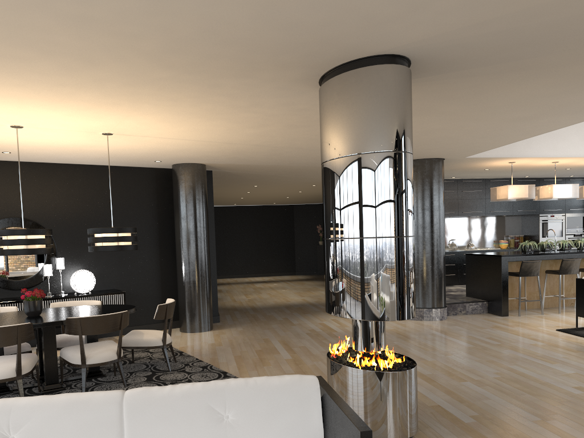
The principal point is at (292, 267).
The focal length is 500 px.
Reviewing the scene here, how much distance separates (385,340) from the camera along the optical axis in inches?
155

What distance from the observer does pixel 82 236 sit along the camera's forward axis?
7.82m

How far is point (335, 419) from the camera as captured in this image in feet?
7.63

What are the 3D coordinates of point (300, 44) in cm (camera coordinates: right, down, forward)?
(5, -142, 322)

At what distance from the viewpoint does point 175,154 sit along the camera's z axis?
23.7ft

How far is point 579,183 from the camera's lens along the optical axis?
12.4 meters

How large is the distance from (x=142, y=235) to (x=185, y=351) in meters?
2.46

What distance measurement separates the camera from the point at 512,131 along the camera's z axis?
6323mm

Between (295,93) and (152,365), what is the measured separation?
143 inches

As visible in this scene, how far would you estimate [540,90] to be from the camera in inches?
177

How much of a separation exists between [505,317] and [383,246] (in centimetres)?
605

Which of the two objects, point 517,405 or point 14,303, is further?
point 14,303

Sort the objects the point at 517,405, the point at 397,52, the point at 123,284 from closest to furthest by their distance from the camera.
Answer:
1. the point at 397,52
2. the point at 517,405
3. the point at 123,284

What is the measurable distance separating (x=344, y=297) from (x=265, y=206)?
15.7 metres

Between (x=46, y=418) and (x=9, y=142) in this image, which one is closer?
(x=46, y=418)

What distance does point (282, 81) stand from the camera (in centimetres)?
396

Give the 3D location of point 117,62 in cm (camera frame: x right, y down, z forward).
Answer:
(-119, -140, 343)

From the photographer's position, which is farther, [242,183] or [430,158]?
[242,183]

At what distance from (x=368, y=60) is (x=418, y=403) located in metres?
2.88

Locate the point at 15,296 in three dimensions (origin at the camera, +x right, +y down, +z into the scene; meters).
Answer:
(-4.03, 0.42, 7.34)

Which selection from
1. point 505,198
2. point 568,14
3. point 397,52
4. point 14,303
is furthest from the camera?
point 505,198

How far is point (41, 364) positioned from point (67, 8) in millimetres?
4110

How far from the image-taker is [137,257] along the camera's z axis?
27.2 ft
